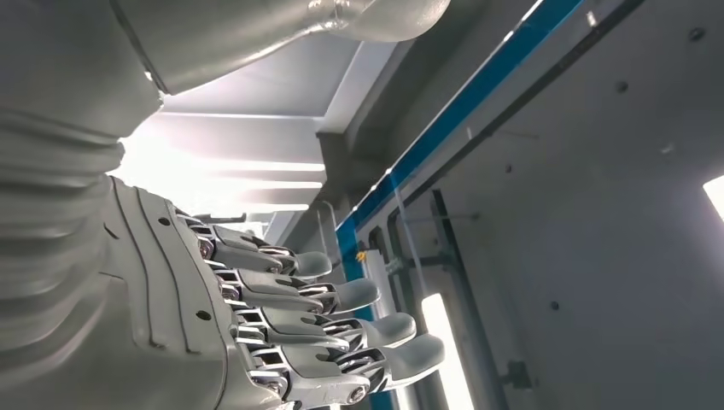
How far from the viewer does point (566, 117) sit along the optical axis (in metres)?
1.225

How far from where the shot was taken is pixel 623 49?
1.073 m

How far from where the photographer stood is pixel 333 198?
1.834 m

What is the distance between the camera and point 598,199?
1156mm

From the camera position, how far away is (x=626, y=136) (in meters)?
1.079

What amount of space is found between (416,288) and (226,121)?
1.164m

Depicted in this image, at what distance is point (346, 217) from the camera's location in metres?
1.837

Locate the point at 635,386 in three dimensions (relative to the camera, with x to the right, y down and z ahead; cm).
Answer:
(81.6, 52.4, 108.0)

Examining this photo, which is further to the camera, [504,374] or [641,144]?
[504,374]

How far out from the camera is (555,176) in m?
1.270

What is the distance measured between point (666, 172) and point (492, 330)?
0.844 metres

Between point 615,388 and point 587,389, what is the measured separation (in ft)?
0.301

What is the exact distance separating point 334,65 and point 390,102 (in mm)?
326

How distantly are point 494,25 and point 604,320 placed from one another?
43.97 inches

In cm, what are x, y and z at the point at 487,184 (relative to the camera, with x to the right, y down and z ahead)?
(52.2, -10.3, 150.9)

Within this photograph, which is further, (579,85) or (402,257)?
(402,257)

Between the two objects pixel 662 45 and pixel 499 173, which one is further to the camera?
pixel 499 173

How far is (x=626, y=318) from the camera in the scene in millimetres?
1095

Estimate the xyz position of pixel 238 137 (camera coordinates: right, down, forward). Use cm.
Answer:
(-55.2, -32.5, 165.8)

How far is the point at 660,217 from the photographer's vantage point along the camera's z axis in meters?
1.018

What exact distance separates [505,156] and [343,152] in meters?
0.815
